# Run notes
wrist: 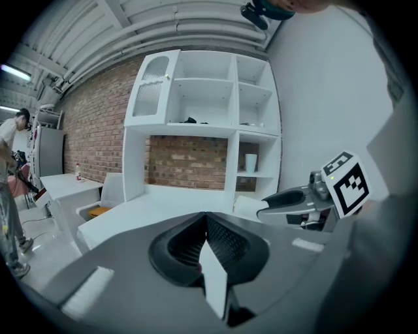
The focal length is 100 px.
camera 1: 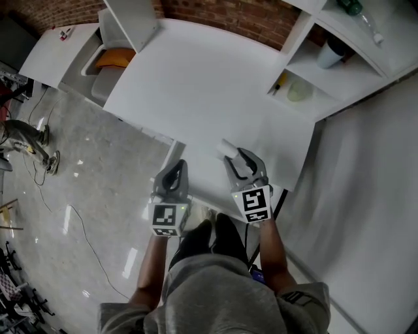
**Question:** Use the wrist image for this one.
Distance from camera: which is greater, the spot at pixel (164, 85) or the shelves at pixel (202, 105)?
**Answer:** The shelves at pixel (202, 105) is deeper.

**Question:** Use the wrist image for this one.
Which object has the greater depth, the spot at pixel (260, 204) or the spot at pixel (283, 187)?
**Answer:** The spot at pixel (283, 187).

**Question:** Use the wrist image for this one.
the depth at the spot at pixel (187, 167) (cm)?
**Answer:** It's about 84.6 centimetres away.

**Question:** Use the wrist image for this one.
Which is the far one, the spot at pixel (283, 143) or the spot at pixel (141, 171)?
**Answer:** The spot at pixel (283, 143), by depth.

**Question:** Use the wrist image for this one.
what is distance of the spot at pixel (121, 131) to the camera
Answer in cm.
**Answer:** Its depth is about 81.3 centimetres.

